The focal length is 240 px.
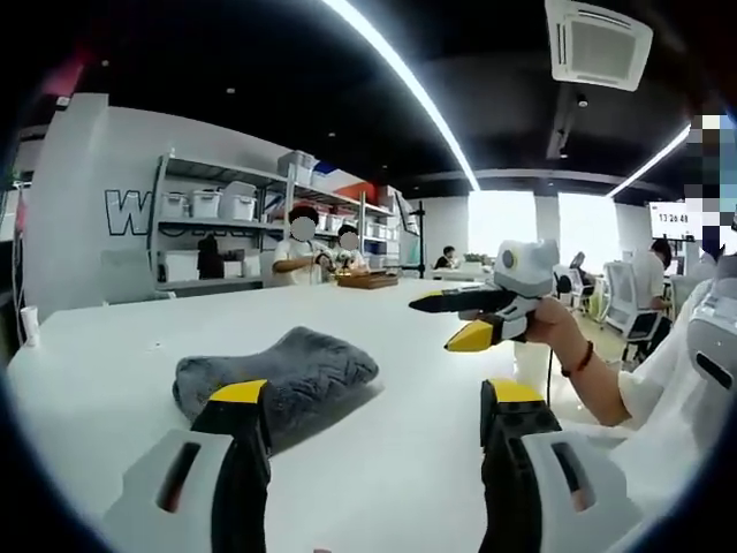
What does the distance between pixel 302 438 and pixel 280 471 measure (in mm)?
54

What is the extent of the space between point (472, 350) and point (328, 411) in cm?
18.0

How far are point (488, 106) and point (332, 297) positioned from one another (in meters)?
3.126

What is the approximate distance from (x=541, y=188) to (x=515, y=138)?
213.0cm

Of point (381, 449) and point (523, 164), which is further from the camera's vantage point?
point (523, 164)

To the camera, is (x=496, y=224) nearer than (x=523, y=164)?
No

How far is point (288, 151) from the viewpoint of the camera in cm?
324.0

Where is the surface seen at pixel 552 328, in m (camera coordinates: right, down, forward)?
(0.238, 0.070, 0.253)

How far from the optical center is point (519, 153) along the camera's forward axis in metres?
3.436

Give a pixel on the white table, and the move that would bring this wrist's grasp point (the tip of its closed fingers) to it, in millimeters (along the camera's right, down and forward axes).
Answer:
[380,346], offset (19, 96, 369)

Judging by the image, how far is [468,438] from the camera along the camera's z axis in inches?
7.91

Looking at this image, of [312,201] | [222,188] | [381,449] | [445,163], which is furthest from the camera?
[445,163]

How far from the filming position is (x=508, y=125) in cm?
264.2

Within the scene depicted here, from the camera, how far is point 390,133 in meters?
3.253

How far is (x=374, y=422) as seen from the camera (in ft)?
0.792

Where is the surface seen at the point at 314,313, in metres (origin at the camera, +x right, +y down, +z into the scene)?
(-0.183, 0.120, 0.752)

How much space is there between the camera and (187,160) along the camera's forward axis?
4.974 ft

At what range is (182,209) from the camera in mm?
1669
